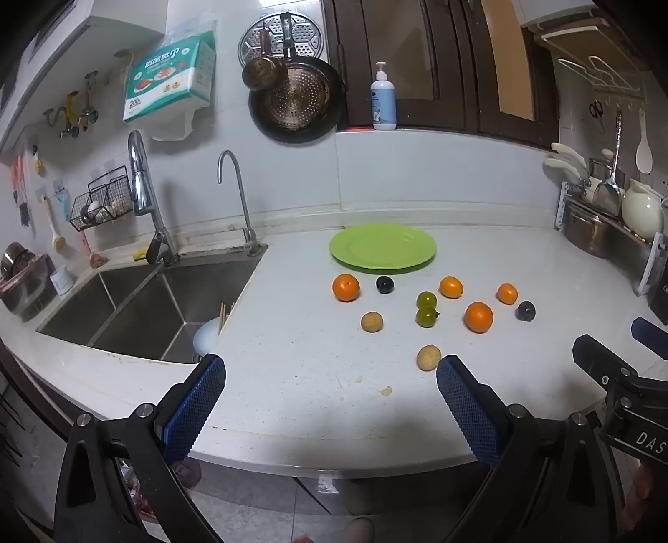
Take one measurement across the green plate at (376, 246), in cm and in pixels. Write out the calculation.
True size ≈ 21.6 cm
Edge pixels: (329, 246), (436, 246)
Size in the image = 436 - 329 = 107 px
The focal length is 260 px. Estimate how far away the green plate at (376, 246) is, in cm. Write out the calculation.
Distance from the camera = focal length * true size / size in the image = 260 * 21.6 / 107 = 52.5 cm
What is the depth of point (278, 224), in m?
0.654
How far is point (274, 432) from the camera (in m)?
0.213
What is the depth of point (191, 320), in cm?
69.4
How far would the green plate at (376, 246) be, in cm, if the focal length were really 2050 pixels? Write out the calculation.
Distance from the camera = focal length * true size / size in the image = 2050 * 21.6 / 107 = 413.8 cm
